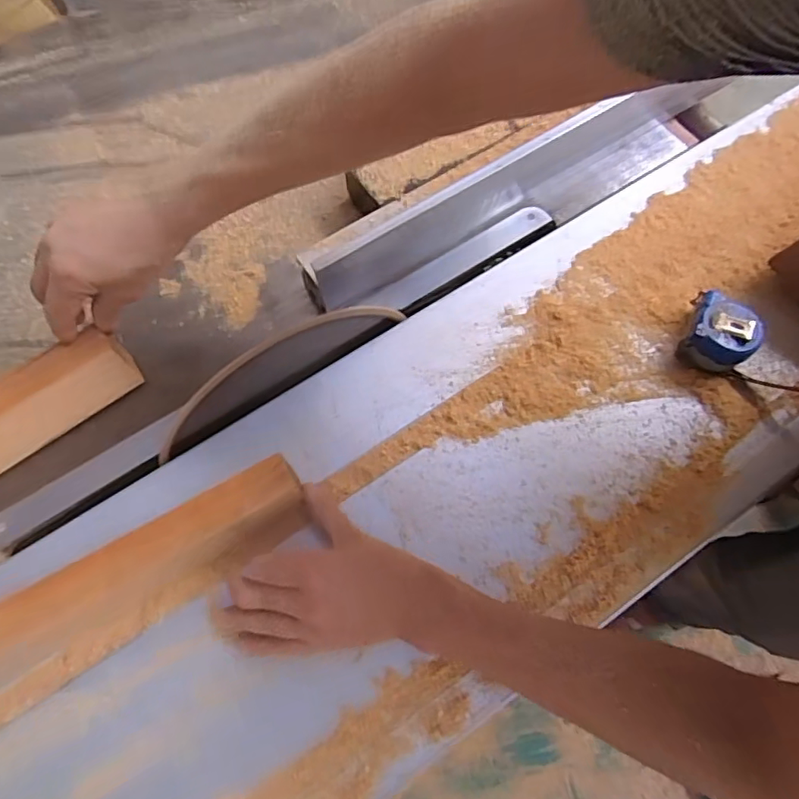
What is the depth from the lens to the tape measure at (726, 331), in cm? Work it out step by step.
Edges: (735, 300), (710, 372)
True size across the view ≈ 7.3 cm
Apparent size = √((735 − 710)² + (372 − 300)²) = 76 px
Focal length ≈ 550 px
Depth = focal length × true size / apparent size = 550 × 7.3 / 76 = 52.8 cm
